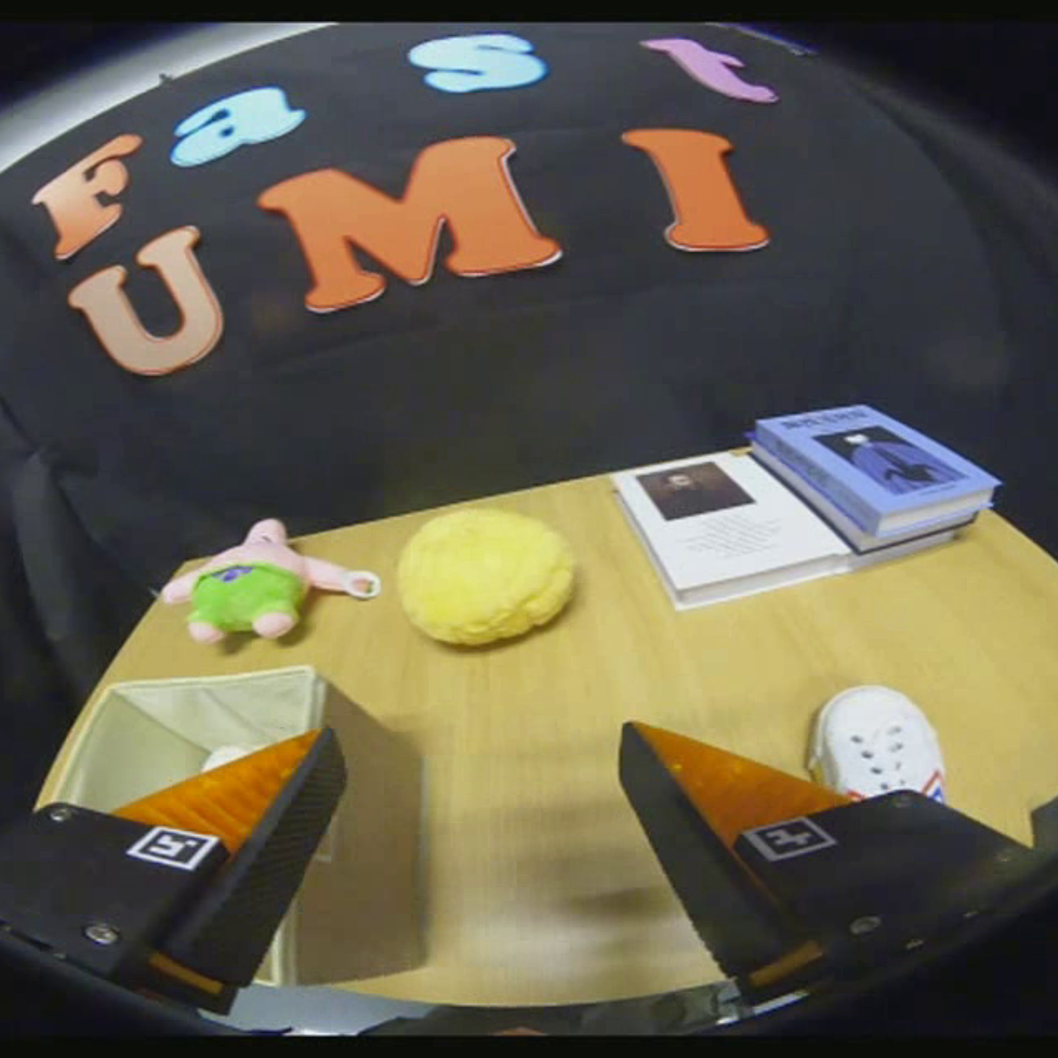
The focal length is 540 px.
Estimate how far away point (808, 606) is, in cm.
42.1
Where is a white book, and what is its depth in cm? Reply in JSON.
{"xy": [732, 535], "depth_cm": 49.6}
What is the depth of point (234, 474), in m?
0.858
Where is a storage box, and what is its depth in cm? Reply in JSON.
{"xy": [151, 726], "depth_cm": 32.3}
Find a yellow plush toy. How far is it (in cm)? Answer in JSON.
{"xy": [489, 560], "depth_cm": 42.4}
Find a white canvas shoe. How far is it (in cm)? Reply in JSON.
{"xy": [871, 734], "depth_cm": 23.9}
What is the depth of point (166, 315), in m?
0.680
